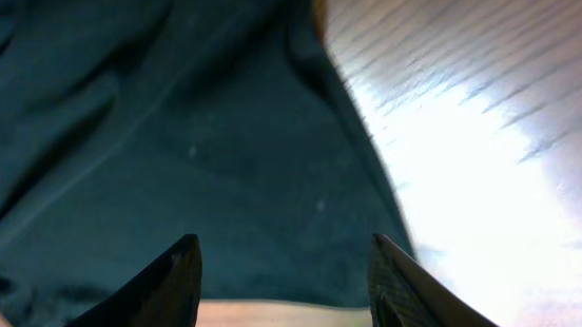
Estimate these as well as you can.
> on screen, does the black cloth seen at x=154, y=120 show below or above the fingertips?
In the image, the black cloth seen at x=154, y=120 is above the fingertips.
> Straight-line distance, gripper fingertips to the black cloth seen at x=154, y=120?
About 0.114 m from the black cloth seen at x=154, y=120.
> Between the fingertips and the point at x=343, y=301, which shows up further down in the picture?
In the picture, the point at x=343, y=301 appears further down.
